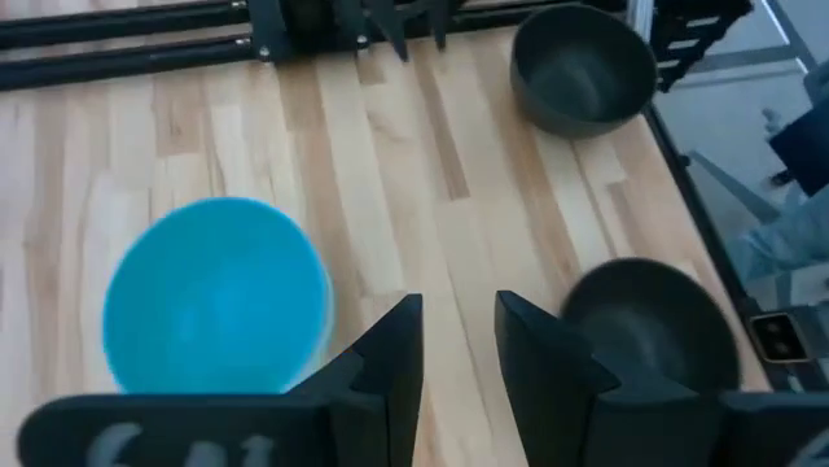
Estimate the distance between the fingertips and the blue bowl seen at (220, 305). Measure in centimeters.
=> The gap is 29.0 cm.
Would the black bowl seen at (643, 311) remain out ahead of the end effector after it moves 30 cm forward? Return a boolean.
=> false
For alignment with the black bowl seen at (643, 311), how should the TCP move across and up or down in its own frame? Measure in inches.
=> The gripper should go 7.8 in to the right and 5.6 in down.
